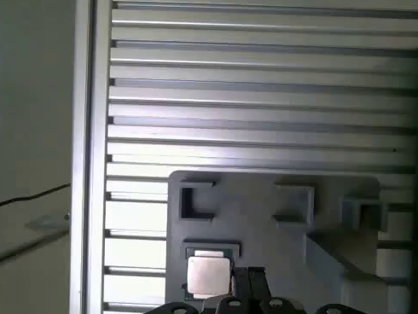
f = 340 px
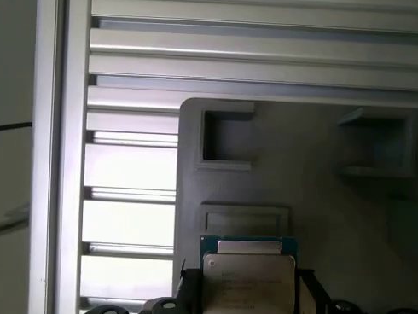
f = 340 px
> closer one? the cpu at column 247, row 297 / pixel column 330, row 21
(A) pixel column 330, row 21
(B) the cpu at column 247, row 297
B
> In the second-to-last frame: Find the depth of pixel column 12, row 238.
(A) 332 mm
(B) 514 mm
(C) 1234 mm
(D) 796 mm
C
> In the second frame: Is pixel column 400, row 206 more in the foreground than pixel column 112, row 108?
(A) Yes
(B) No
A
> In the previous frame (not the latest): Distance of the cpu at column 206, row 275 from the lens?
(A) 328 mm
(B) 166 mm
A
